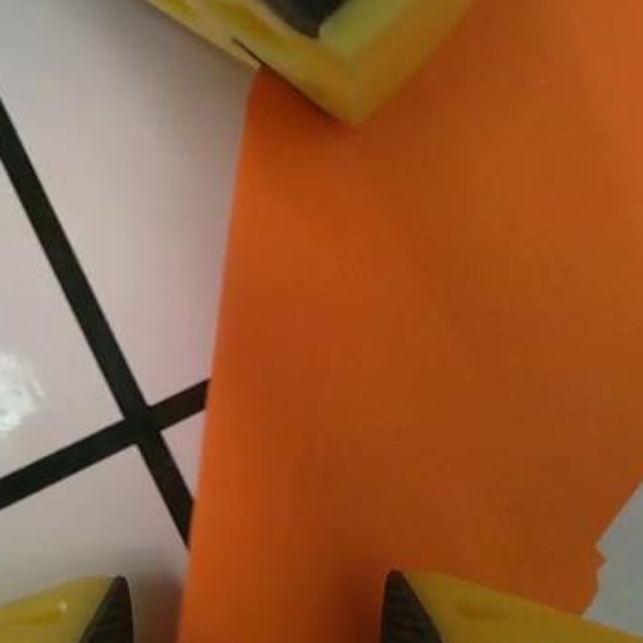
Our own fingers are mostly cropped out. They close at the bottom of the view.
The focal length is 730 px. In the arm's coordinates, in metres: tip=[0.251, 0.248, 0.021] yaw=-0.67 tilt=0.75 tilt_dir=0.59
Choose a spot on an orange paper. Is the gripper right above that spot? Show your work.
Orange paper: at (492, 287)
Where the gripper would land: (241, 608)
Gap right in the picture ≈ 0.041 m
Gap up in the picture ≈ 0.048 m
Picture right, in the arm's axes = (cos(yaw), sin(yaw)) = (cos(-0.67), sin(-0.67)) = (0.784, -0.621)
Picture up, in the arm's axes = (-sin(yaw), cos(yaw)) = (0.621, 0.784)
Move = gap right * picture right + gap up * picture up = 0.041 * (0.784, -0.621) + 0.048 * (0.621, 0.784) = (0.062, 0.012) m
Target = tip + move = (0.251, 0.248) + (0.062, 0.012) = (0.313, 0.260) m
Distance to move = sqrt(0.062^2 + 0.012^2) = 0.063 m
Lined up (within 0.02 m)? 0.063 >= 0.02, so no
